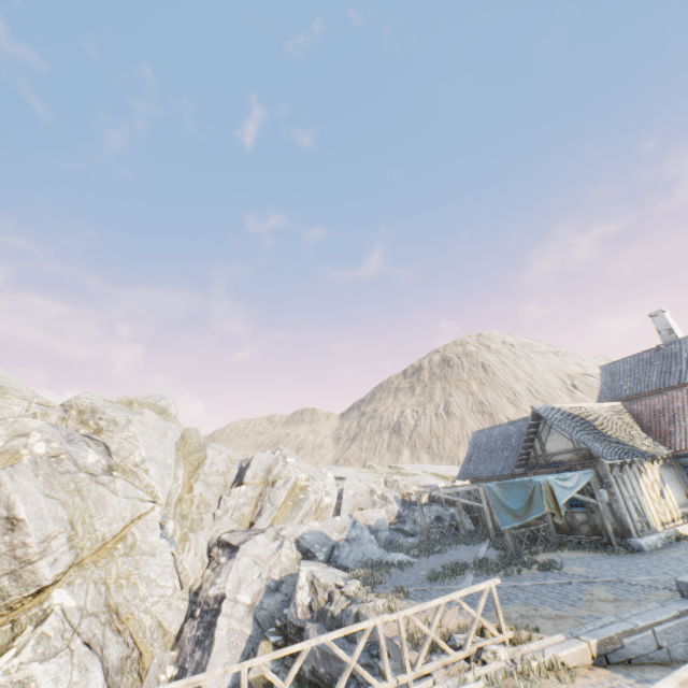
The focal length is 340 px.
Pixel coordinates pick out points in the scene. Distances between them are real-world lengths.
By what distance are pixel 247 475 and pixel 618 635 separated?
2137 cm

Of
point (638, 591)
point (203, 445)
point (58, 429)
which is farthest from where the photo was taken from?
point (203, 445)

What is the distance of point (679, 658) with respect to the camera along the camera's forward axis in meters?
7.55

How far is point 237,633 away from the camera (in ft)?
48.9

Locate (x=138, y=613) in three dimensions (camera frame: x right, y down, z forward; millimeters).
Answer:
(-9075, 11871, 15164)

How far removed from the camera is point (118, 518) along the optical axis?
16906 millimetres

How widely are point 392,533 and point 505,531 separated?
924 centimetres

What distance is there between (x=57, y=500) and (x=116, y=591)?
16.0ft

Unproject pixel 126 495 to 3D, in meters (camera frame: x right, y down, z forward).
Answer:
(-11.31, 7.85, 17.88)

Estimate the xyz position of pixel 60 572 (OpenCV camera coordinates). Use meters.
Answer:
(-11.54, 9.31, 14.02)

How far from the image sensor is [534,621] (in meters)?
8.84

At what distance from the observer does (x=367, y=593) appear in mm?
12281

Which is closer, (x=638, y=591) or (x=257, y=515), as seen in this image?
(x=638, y=591)

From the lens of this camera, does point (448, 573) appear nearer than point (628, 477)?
Yes

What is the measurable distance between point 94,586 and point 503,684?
1637 cm

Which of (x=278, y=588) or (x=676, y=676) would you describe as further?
(x=278, y=588)

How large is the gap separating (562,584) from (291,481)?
16.1 m

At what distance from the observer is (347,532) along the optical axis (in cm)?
2038

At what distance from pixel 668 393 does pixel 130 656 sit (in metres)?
28.6

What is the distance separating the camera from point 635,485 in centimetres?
1537

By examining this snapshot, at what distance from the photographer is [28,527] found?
46.0 feet

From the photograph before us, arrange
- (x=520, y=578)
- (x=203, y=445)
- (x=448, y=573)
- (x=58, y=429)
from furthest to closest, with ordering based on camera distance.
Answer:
(x=203, y=445)
(x=58, y=429)
(x=448, y=573)
(x=520, y=578)

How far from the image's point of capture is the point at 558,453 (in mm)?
17266
